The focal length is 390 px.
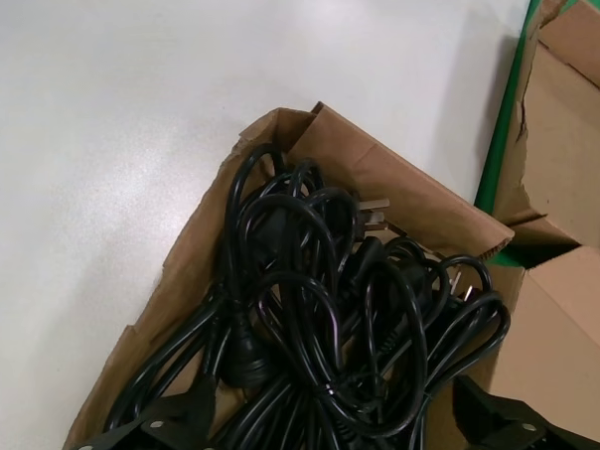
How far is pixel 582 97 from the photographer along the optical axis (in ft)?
1.391

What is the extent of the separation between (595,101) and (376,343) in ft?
1.318

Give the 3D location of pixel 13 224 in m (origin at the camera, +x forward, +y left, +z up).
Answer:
(0.228, 0.168, 0.001)

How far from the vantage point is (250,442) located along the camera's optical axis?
0.216 meters

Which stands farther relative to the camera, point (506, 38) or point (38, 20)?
point (506, 38)

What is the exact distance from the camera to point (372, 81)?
13.33 inches

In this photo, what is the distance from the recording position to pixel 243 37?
0.307 m

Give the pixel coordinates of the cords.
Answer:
(334, 319)

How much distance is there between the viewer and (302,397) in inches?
8.89

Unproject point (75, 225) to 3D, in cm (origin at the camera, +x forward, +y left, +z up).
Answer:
(23.8, 13.8, 0.0)

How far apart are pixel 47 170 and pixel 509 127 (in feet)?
1.190

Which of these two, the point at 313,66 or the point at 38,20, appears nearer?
the point at 38,20

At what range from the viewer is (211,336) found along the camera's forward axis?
0.742ft

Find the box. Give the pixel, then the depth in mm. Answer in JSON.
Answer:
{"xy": [383, 180], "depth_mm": 267}

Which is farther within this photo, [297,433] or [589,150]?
[589,150]

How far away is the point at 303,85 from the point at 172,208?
14.4 cm

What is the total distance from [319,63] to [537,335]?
28.4 cm

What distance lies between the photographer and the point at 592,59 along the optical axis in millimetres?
410

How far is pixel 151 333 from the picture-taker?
21.6cm
